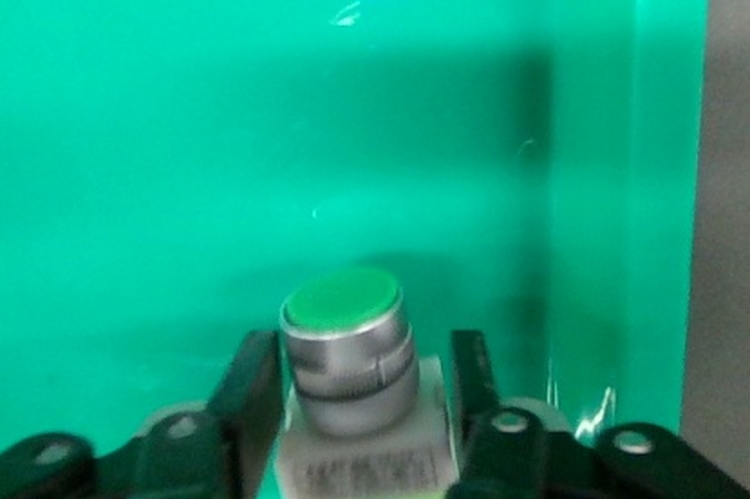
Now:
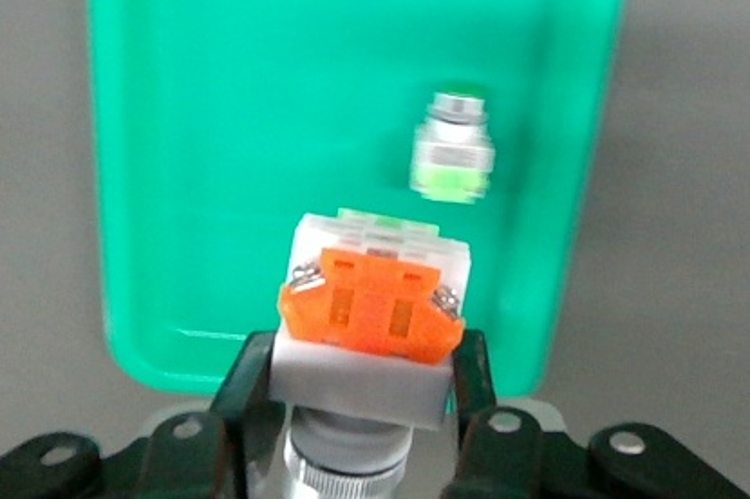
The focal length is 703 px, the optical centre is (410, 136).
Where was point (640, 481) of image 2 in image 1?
on the gripper
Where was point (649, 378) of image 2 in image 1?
out of view
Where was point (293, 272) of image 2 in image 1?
moved
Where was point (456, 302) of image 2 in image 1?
moved
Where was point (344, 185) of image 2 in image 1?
hidden
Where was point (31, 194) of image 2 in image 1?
out of view
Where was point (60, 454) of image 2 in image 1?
on the gripper
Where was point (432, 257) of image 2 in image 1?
moved
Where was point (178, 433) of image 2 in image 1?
on the gripper
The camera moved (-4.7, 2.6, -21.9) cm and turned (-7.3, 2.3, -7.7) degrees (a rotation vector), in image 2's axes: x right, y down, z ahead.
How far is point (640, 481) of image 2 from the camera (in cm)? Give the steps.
Same point in image 1: it moves with the camera, so can't triangulate
Estimated depth ≈ 9.9 cm
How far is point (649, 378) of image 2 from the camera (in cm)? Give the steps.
Same point in image 1: out of view, so can't triangulate
Estimated depth ≈ 47.3 cm
